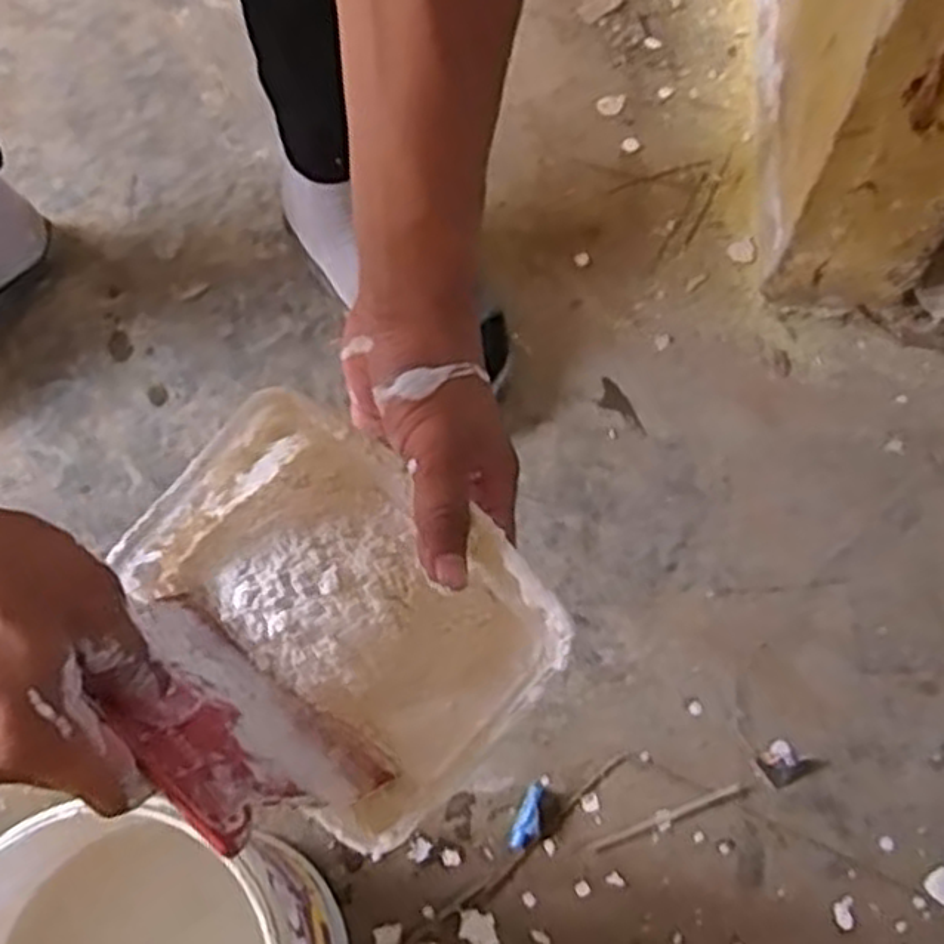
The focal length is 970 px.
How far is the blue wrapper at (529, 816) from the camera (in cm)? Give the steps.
Opposite edges: (540, 781), (520, 850)
True size ≈ 4.7 cm
Apparent size = sqrt((540 - 520)^2 + (850 - 781)^2) = 72 px
Distance = focal length * true size / apparent size = 970 * 4.7 / 72 = 63.3 cm
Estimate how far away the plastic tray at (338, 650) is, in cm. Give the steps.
Opposite edges: (159, 497), (469, 777)
True size ≈ 17.6 cm
Apparent size = sqrt((469 - 159)^2 + (777 - 497)^2) = 418 px
Distance = focal length * true size / apparent size = 970 * 17.6 / 418 = 40.8 cm
